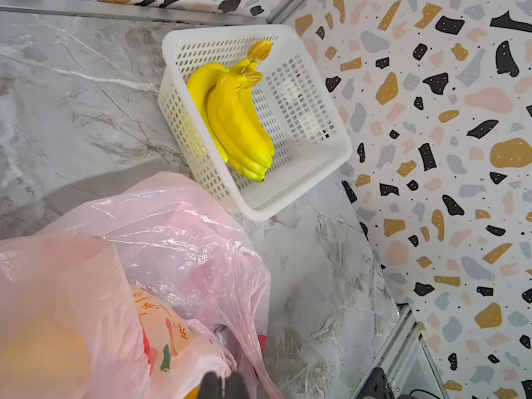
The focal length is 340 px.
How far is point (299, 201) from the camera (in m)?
0.67
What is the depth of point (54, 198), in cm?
39.2
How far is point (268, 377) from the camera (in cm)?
46.1
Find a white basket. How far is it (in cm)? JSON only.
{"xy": [293, 101], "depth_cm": 68.5}
